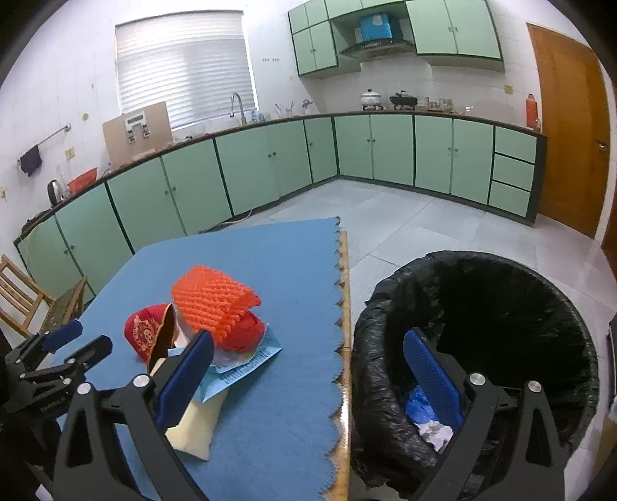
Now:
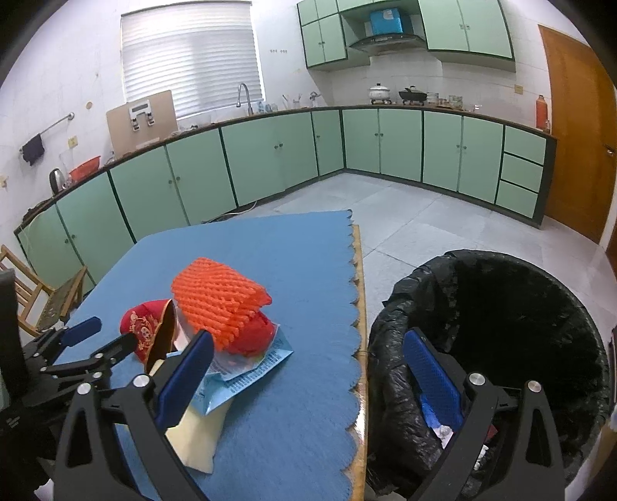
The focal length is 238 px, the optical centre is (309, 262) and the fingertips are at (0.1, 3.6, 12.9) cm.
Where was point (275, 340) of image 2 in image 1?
[265, 338]
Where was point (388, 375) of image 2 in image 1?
[366, 367]
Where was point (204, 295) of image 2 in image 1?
[200, 297]
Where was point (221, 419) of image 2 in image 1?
[217, 410]
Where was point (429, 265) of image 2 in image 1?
[409, 267]
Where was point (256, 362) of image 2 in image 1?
[248, 357]
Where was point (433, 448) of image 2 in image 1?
[409, 433]
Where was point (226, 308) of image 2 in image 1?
[220, 308]
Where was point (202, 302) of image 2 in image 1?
[199, 304]
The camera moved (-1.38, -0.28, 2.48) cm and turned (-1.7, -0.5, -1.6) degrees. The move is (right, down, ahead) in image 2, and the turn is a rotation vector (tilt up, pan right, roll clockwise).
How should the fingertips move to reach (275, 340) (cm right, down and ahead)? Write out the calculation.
In image 1: (265, 338)
Lens distortion: small
Without the rotation = (265, 338) rotated by (1.7, 0.5, 1.6) degrees = (266, 329)
Shift in y = 329 - 340 = -11 px
Pixels from centre = 329 - 262 = 67 px
Depth = (focal length * move down - pixels from centre * move ahead) / shift = (238 * (-0.28) - 67 * 2.48) / (-11) = (-66.64 - 166.16) / (-11) = -232.8 / (-11) = 21.2 cm
Right of the camera: about -3.1 cm
Down from the camera: about 7.3 cm
From the fingertips = (right, down, depth) - fingertips = (-3.1, 7.3, 21.2) - (0.1, 3.6, 12.9) = (-3.2, 3.7, 8.3) cm
Would closing now pinch that exact spot? no
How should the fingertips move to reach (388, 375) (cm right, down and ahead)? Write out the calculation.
In image 1: (366, 367)
Lens distortion: too large to triangulate
Depth by eye: about 17.3 cm
Right of the camera: about 6.6 cm
Down from the camera: about 9.4 cm
From the fingertips = (right, down, depth) - fingertips = (6.6, 9.4, 17.3) - (0.1, 3.6, 12.9) = (6.5, 5.8, 4.4) cm
Would closing now pinch that exact spot? no
